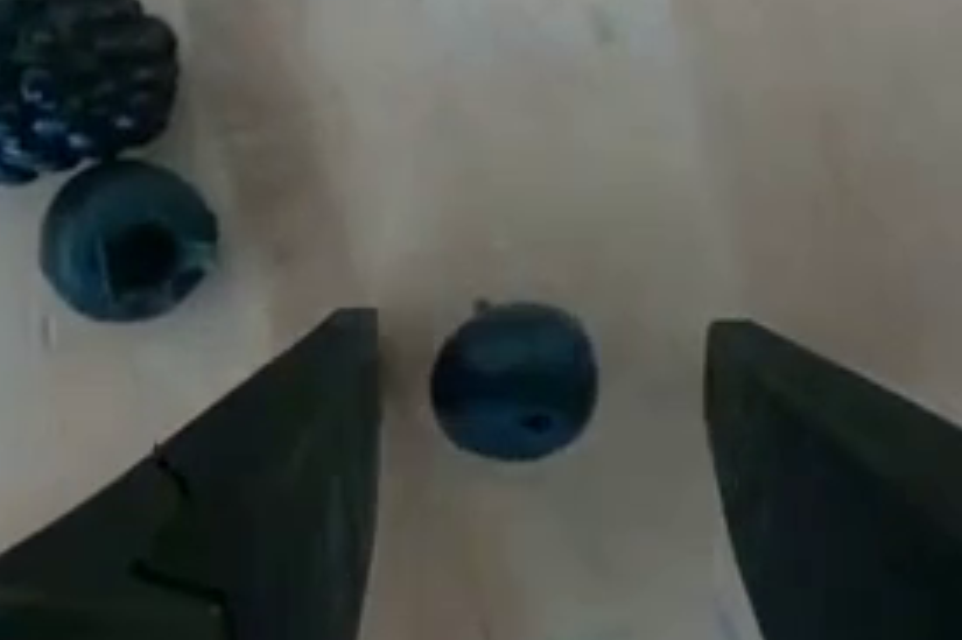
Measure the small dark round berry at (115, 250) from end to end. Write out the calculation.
Real size ≈ 1.5 cm
Opposite edges: (66, 300), (185, 182)
Size in the image = √((185 - 66)² + (300 - 182)²) = 168 px
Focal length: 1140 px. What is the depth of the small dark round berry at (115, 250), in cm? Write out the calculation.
Distance = focal length · real size / size in the image = 1140 · 1.5 / 168 = 10.2 cm
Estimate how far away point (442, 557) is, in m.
0.110
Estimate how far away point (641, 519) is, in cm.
11.1
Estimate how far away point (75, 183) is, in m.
0.103
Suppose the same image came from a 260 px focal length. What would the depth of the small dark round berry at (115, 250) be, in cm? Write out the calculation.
Distance = focal length · real size / size in the image = 260 · 1.5 / 168 = 2.3 cm
